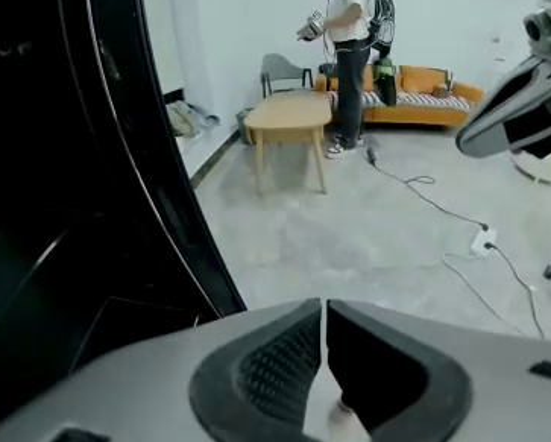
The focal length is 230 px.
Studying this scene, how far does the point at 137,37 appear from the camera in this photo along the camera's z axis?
163mm

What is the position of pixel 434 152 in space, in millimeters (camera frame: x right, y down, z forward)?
(1426, -595, 1680)

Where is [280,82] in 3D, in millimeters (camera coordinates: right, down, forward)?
(4, -1521, 2268)

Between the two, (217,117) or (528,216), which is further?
(217,117)

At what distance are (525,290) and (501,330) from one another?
0.277 m

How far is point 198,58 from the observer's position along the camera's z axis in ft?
4.989

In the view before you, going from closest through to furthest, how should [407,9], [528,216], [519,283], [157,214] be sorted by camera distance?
[157,214], [519,283], [528,216], [407,9]

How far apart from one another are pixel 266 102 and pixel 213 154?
2.077 ft

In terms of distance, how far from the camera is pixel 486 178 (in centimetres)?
128.5

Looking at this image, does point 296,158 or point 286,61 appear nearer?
point 296,158

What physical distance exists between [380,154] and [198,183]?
1501 millimetres

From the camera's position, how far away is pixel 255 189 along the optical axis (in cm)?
157.8

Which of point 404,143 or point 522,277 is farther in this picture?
point 404,143

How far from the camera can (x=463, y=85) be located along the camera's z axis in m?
1.685

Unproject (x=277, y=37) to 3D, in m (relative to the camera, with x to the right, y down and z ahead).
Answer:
(-0.063, -1.954, 2.010)

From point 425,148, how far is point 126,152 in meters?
2.276

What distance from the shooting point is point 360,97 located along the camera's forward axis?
149.4 centimetres

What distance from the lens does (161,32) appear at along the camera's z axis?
125.0 centimetres

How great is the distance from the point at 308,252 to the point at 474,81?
3018 mm

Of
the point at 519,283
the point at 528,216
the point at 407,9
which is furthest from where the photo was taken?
the point at 407,9

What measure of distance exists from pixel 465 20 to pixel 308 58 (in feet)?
6.376

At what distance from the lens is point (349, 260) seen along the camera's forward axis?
39.89 inches

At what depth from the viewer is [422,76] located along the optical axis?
1880 millimetres
